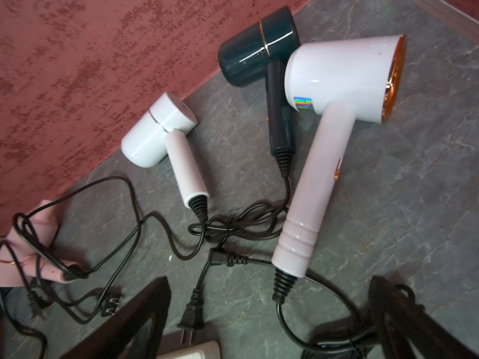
For alignment with the black two-prong plug at pixel (191,323), how should the TCP move across and up or down in its own frame in mm?
left: 91mm / down: 160mm
Distance of the white blow dryer at pixel (342,76) from the gripper fingertips in mm?
184mm
how far forward must the claw go to be level with the black two-prong plug at pixel (191,323)
Measure in mm.
75mm
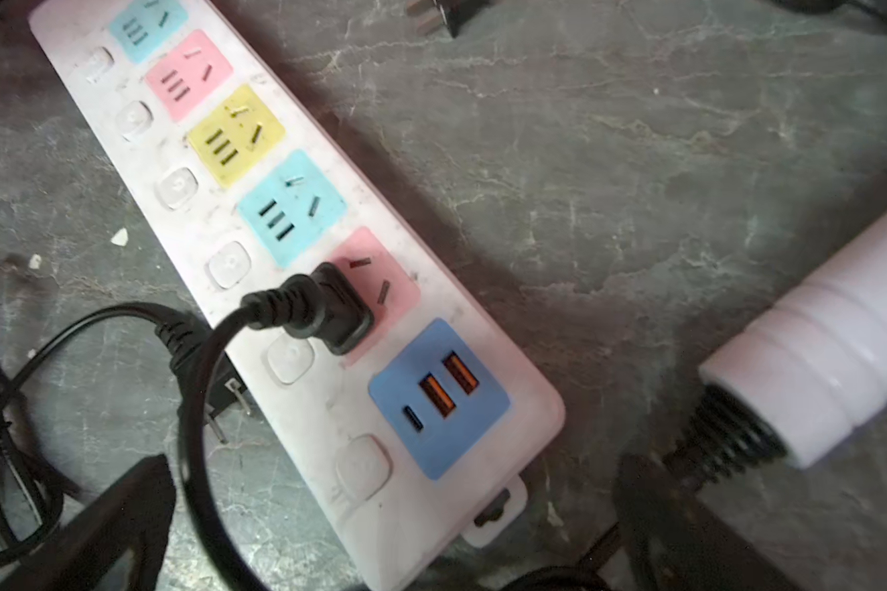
For alignment with the black plug at pixel (316,305), how should the TCP move across and up or down in its own frame in mm?
left: 24mm / up: 7mm
Distance of the power strip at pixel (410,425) from the gripper fingertips in mm?
52mm
how far forward must the claw go to be level with the black plug at pixel (316,305)
Measure in mm.
50mm
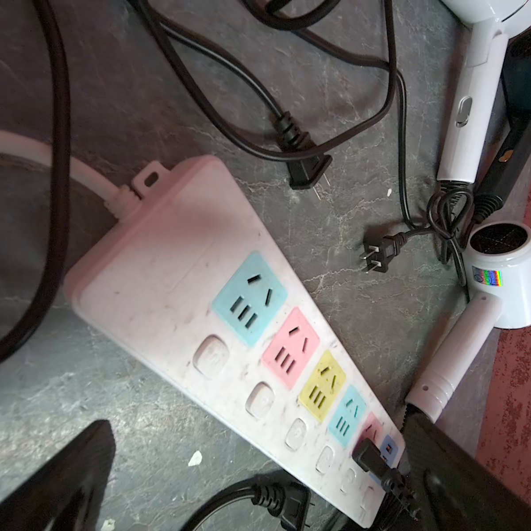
For alignment with the power strip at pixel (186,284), how should the TCP move across and up or down in its own frame in mm?
left: 30mm / up: 26mm
Distance of the white blow dryer at pixel (502,253) from the gripper fingertips in mm?
361mm
how far forward must the claw go to be level with the power strip
Measure in mm.
43mm
